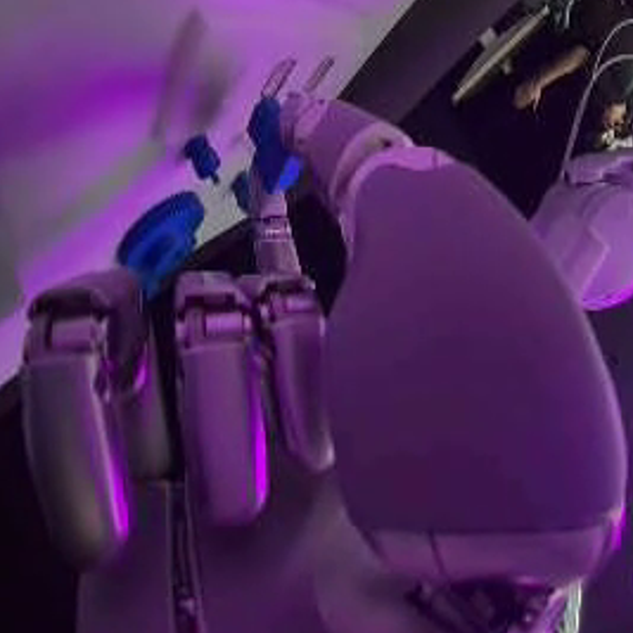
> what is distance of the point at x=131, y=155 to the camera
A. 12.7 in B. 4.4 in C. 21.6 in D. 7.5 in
B.
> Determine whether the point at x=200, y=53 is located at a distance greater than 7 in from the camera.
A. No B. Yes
A.
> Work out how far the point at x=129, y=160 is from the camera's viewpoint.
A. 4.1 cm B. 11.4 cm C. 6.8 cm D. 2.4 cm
B.
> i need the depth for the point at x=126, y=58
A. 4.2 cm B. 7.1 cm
B.
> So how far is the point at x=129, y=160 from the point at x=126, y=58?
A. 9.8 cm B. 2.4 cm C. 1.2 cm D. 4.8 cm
D.
